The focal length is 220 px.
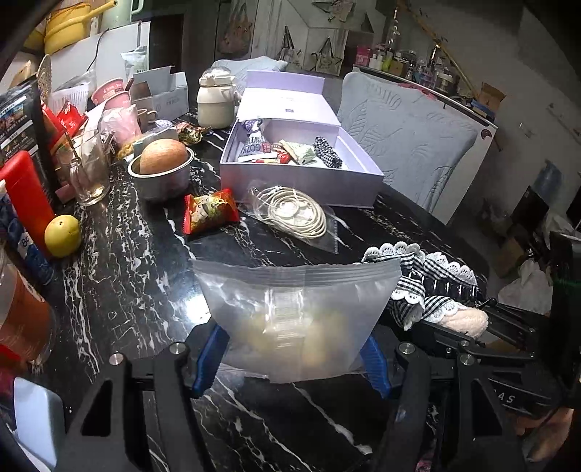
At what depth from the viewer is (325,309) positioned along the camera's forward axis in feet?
0.28

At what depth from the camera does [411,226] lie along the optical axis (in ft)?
1.01

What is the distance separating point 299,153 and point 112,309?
1.216 feet

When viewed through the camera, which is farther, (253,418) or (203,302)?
(203,302)

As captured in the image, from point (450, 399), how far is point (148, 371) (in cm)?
11.5

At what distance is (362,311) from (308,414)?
0.366ft

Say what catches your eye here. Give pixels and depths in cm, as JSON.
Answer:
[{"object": "frosted zip bag", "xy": [294, 309], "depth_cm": 8.5}]

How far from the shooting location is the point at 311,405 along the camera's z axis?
0.455 feet

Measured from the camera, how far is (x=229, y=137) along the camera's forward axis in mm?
312

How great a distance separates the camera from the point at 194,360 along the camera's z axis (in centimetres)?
7.0

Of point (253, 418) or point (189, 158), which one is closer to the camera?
point (253, 418)

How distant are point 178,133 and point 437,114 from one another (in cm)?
68.9

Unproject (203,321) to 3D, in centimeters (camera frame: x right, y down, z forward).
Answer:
(-7.5, 6.6, 17.5)

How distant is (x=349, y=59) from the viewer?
6.170 feet

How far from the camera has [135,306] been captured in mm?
170

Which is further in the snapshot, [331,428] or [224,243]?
[224,243]

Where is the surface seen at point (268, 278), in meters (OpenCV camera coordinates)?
(-0.008, 0.012, 0.084)

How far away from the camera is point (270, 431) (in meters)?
0.12
